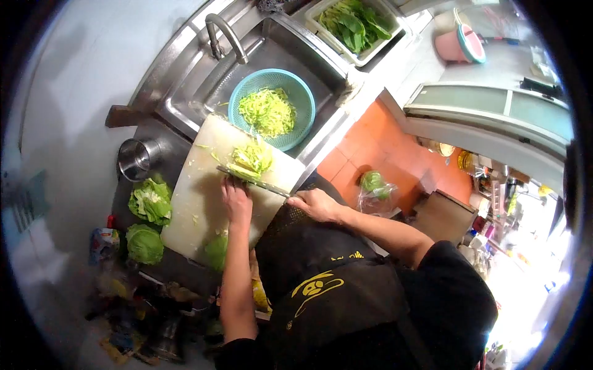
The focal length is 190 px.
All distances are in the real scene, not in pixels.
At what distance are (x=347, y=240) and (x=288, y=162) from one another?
0.293 m

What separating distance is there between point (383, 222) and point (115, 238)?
0.856 m

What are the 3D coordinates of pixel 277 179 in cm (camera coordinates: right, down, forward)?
(-3.9, -2.2, 56.5)

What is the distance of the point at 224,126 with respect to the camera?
0.493 m

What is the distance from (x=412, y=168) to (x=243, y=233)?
1.773 m

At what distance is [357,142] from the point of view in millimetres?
1370

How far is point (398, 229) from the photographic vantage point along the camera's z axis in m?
0.359

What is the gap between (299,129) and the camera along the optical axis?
686 millimetres

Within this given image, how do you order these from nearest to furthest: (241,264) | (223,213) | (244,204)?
(241,264)
(244,204)
(223,213)

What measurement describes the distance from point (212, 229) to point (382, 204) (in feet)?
4.416

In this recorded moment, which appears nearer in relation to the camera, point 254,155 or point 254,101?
point 254,155

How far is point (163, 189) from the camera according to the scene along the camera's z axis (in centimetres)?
50.7

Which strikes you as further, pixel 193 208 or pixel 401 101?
pixel 401 101

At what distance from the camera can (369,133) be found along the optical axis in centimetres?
137.1

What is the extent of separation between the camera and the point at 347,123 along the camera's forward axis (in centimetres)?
57.4

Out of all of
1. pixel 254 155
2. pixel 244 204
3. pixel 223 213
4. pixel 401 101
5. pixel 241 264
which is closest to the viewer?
pixel 241 264

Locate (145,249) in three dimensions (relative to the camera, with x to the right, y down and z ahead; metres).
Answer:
(-0.463, 0.199, 0.451)

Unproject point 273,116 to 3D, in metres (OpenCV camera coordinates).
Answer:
(-0.063, -0.260, 0.659)

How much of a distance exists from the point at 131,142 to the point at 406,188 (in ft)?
6.187

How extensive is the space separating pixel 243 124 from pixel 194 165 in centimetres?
26.1

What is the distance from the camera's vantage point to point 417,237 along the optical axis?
0.339m

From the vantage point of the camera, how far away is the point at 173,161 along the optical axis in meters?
0.702
